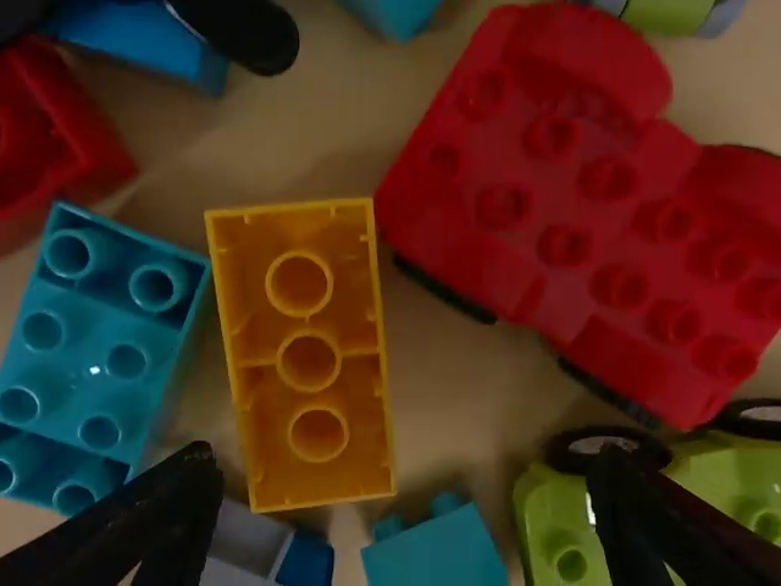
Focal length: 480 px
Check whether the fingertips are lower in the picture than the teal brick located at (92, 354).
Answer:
yes
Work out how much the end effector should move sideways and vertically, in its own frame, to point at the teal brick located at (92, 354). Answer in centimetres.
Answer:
left 6.2 and up 2.1
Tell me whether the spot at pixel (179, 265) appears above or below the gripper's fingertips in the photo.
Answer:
above
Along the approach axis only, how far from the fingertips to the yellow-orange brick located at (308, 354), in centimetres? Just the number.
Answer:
1.8
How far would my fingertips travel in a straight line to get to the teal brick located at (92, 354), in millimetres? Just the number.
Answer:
67
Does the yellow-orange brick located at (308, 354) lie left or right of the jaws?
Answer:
left
